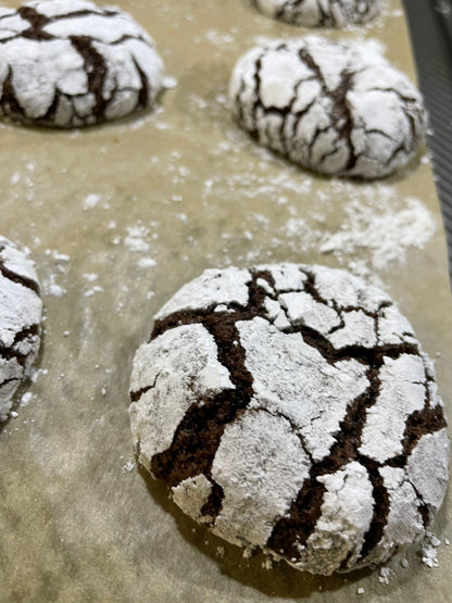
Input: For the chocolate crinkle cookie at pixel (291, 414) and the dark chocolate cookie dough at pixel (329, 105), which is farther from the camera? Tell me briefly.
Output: That would be the dark chocolate cookie dough.
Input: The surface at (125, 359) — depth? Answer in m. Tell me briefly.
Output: Around 0.154 meters.
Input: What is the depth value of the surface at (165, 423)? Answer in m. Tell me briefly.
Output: It's 0.135 meters away.
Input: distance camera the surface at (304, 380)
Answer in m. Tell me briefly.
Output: Estimated at 0.135 meters.
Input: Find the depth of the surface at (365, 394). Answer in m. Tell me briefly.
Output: It's roughly 0.136 meters from the lens.
